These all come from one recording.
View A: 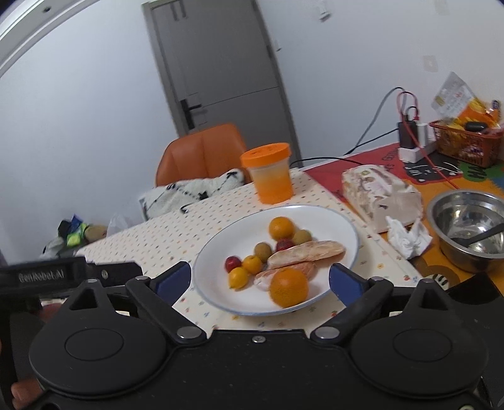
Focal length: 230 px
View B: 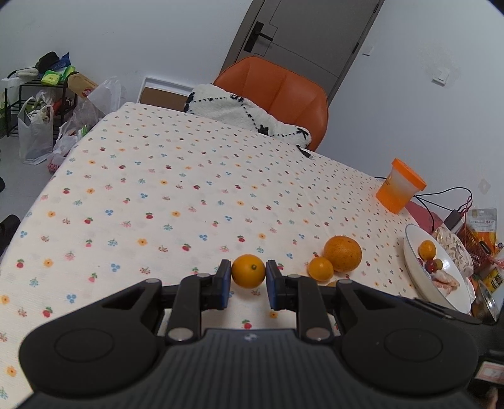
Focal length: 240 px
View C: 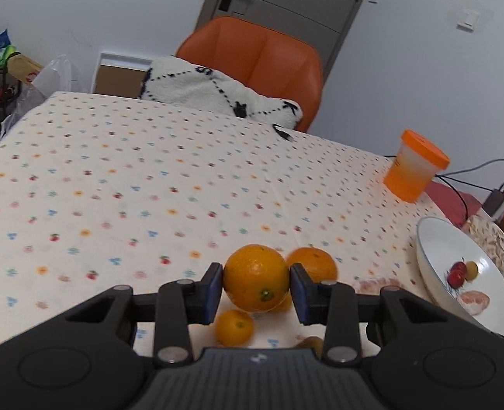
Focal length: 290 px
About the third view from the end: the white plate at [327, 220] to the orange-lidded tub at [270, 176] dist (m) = 0.18
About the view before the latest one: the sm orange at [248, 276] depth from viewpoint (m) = 0.14
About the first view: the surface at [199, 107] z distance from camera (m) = 1.60
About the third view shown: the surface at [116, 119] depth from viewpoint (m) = 0.34
